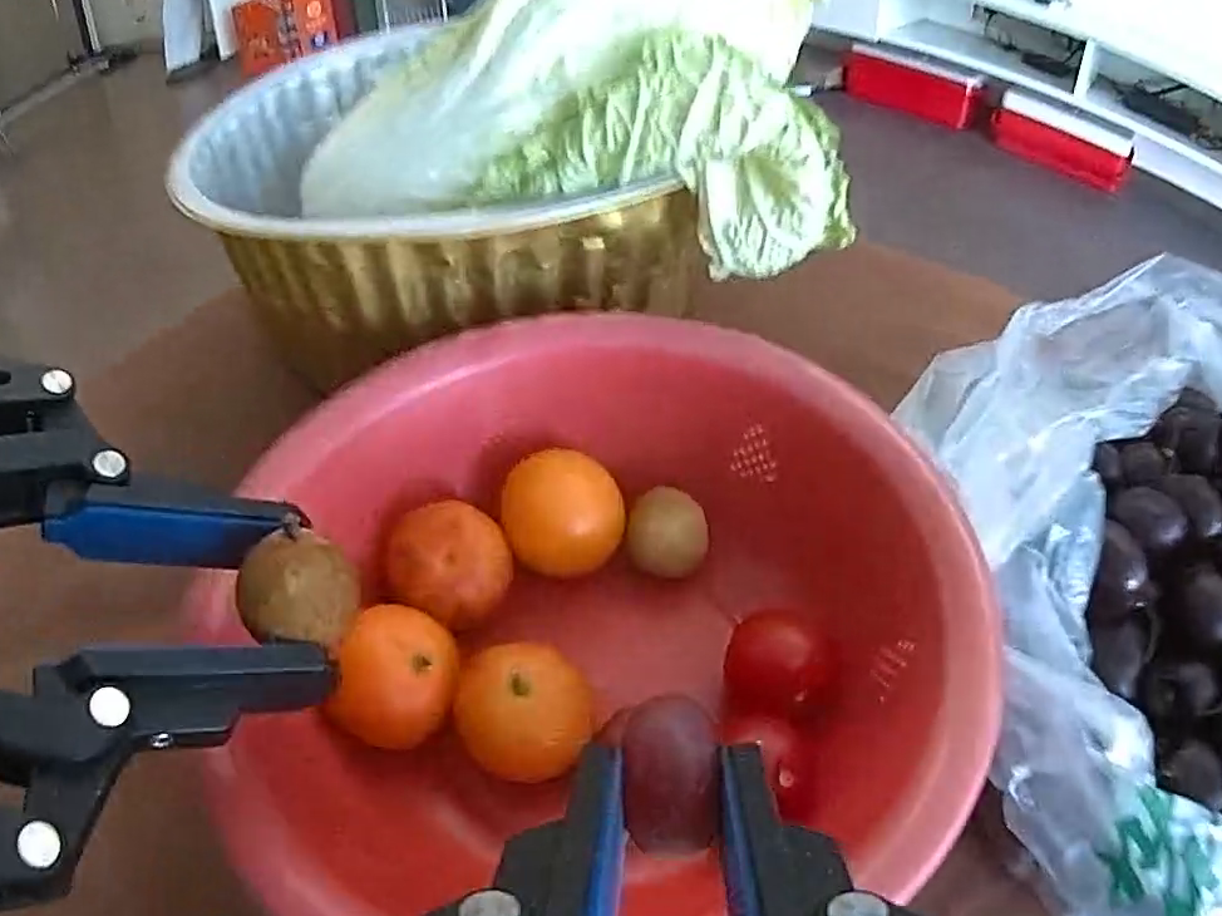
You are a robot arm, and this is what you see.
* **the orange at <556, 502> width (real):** 3.5 cm
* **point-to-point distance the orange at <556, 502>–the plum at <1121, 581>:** 16.4 cm
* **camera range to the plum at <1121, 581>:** 19.2 cm
